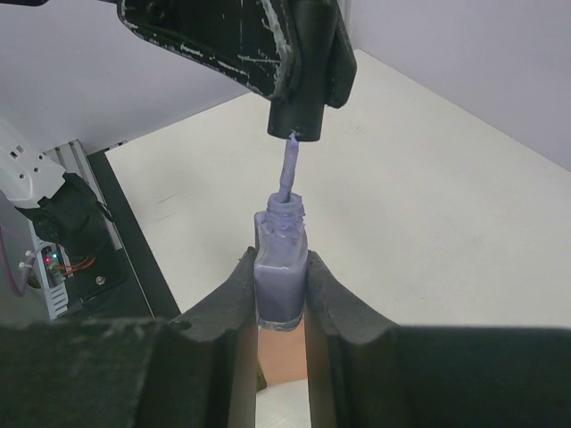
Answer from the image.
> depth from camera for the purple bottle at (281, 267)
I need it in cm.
The depth is 11.8 cm.
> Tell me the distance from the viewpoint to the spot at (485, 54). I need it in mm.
It's roughly 672 mm from the lens.
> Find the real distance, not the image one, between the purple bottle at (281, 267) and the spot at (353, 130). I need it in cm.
66.9 cm or so.
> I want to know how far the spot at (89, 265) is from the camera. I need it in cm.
Around 55.3 cm.
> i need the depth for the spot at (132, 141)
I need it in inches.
It's roughly 30.2 in from the lens.
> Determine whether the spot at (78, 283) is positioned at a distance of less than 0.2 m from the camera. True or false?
false
